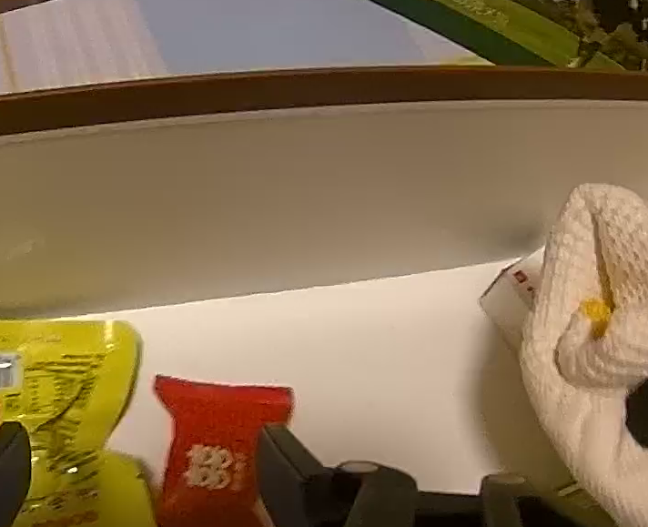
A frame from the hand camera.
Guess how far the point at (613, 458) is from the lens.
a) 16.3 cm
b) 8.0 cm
a
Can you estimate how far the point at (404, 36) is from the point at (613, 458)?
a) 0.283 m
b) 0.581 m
a
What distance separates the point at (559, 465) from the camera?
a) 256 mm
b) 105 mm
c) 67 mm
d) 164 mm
a
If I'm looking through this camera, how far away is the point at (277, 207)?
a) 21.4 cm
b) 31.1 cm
a
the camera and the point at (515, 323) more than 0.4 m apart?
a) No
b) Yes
a
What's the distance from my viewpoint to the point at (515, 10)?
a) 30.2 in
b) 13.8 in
b
